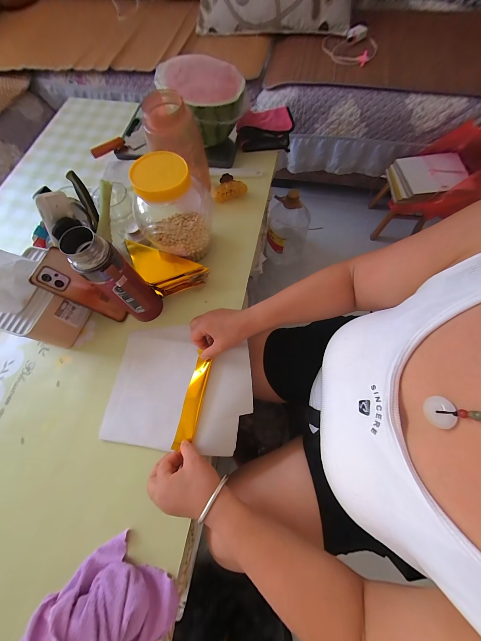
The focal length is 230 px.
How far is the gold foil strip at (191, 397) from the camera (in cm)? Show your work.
Endpoints: (200, 353), (173, 450)
True span ≈ 18.2 cm
Span in the image = √((200 - 173)² + (450 - 353)²) = 101 px
Distance = focal length × true span / span in the image = 230 × 18.2 / 101 = 41.4 cm
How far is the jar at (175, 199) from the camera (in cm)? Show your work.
Endpoints: (171, 152), (171, 254)
True span ≈ 20.4 cm
Span in the image = 254 - 152 = 102 px
Distance = focal length × true span / span in the image = 230 × 20.4 / 102 = 46.0 cm
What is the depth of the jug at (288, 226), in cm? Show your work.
Endpoints: (291, 189), (285, 264)
True span ≈ 31.4 cm
Span in the image = √((291 - 285)² + (264 - 189)²) = 75 px
Distance = focal length × true span / span in the image = 230 × 31.4 / 75 = 96.3 cm
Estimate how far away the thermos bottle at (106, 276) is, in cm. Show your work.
Endpoints: (62, 234), (161, 312)
True span ≈ 21.4 cm
Span in the image = √((161 - 62)² + (312 - 234)²) = 126 px
Distance = focal length × true span / span in the image = 230 × 21.4 / 126 = 39.1 cm
